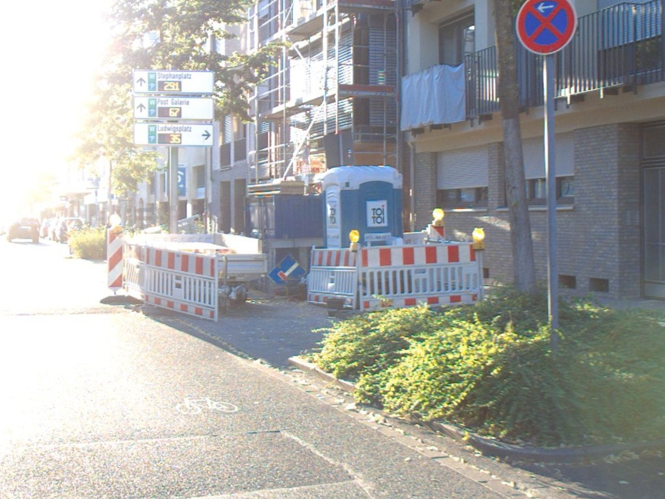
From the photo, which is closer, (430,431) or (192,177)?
(430,431)

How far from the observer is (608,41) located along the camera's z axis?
53.5 feet

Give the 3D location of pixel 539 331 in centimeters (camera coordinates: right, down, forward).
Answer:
(172, 65, 782)

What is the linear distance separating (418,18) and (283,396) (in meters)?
15.3

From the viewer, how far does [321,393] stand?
8407mm

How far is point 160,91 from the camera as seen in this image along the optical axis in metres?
20.6

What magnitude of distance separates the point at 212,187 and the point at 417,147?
67.5 feet

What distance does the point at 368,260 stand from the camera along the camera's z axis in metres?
14.2

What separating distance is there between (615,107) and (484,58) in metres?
4.04

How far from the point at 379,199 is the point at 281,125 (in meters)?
12.6

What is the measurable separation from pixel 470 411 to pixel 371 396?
124 centimetres

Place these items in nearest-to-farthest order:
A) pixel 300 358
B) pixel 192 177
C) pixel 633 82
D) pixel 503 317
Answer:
pixel 503 317 < pixel 300 358 < pixel 633 82 < pixel 192 177

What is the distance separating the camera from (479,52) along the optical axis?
1943cm

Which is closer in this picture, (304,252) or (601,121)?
(601,121)

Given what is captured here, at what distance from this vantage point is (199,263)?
45.7ft

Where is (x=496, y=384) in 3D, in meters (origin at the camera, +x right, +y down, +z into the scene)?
(1.14, 0.89, 6.49)

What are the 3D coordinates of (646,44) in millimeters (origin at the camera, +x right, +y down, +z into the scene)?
(4915, -3046, 14556)

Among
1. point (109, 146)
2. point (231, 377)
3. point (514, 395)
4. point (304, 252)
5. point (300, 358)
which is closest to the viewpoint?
point (514, 395)

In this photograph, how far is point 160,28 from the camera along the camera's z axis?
21.9 meters

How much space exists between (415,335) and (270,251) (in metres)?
10.3

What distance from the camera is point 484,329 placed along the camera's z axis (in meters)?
7.25

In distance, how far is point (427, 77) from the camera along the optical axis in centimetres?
2055

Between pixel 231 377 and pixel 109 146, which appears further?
pixel 109 146
